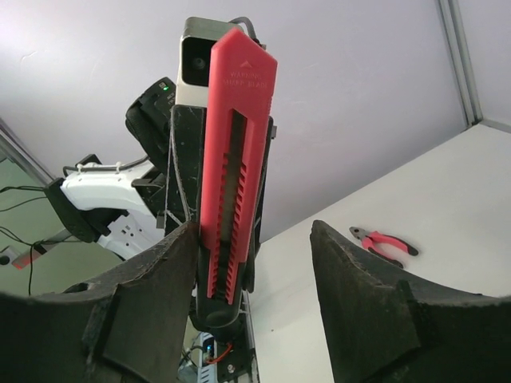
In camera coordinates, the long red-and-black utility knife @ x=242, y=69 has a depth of 10.2cm.
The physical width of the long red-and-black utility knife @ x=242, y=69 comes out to 2.3cm.
